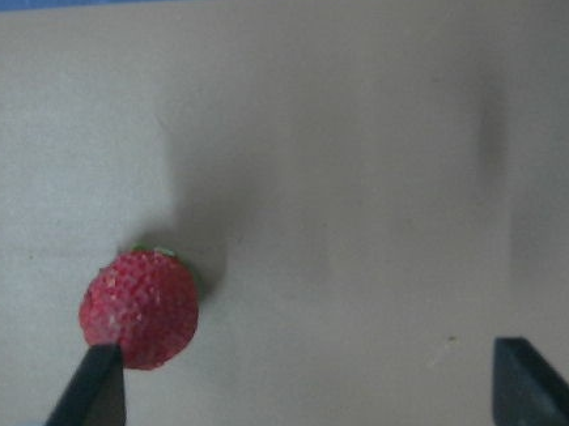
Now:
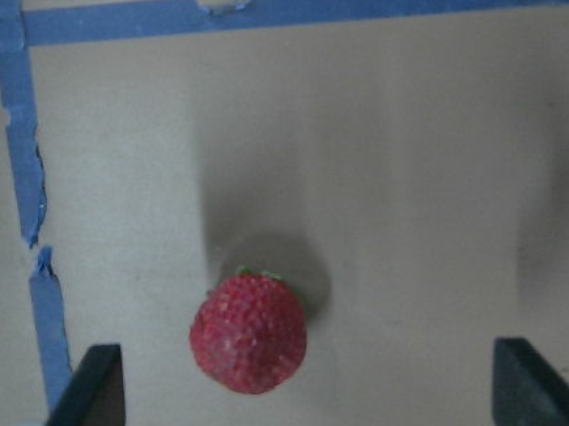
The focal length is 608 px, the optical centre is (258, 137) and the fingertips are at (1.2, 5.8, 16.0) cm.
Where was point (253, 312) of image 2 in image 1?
[140, 288]
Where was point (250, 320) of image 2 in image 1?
[137, 295]
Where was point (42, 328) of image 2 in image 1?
out of view
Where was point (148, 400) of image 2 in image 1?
[43, 382]
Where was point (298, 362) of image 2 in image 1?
[188, 337]
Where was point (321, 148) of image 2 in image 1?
[214, 124]
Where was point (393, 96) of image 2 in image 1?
[285, 71]
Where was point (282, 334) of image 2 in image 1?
[170, 309]
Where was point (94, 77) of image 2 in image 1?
out of view
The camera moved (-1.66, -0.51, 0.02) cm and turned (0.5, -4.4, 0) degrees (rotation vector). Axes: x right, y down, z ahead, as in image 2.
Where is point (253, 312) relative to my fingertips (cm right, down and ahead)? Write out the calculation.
In image 1: (140, 288)
Lens distortion: small
Corrected for the turn = (140, 288) rotated by (-0.5, 4.4, 0) degrees = (188, 292)
Parallax in x = 188 - 253 = -65 px
Pixels from centre = 188 - 258 = -70 px
Depth = (focal length · move right - pixels from centre · move ahead) / parallax = (608 · (-1.66) - (-70) · 0.02) / (-65) = (-1009.28 - (-1.4)) / (-65) = -1007.88 / (-65) = 15.5 cm
Right of the camera = (x - centre x) · depth / focal length = (253 - 258) · 15.5 / 608 = -0.1 cm
Down from the camera = (y - centre y) · depth / focal length = (312 - 137) · 15.5 / 608 = 4.5 cm
From the fingertips = (right, down, depth) - fingertips = (-0.1, 4.5, 15.5) - (1.2, 5.8, 16.0) = (-1.3, -1.3, -0.5) cm
Would closing now pinch that exact spot? maybe
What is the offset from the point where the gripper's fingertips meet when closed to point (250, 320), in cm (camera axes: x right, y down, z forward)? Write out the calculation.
In image 1: (137, 295)
Lens distortion: small
Corrected for the turn = (137, 295) rotated by (-0.5, 4.4, 0) degrees = (185, 299)
Parallax in x = 185 - 250 = -65 px
Pixels from centre = 185 - 258 = -73 px
Depth = (focal length · move right - pixels from centre · move ahead) / parallax = (608 · (-1.66) - (-73) · 0.02) / (-65) = (-1009.28 - (-1.46)) / (-65) = -1007.82 / (-65) = 15.5 cm
Right of the camera = (x - centre x) · depth / focal length = (250 - 258) · 15.5 / 608 = -0.2 cm
Down from the camera = (y - centre y) · depth / focal length = (320 - 137) · 15.5 / 608 = 4.7 cm
From the fingertips = (right, down, depth) - fingertips = (-0.2, 4.7, 15.5) - (1.2, 5.8, 16.0) = (-1.4, -1.1, -0.5) cm
Would closing now pinch that exact spot? maybe
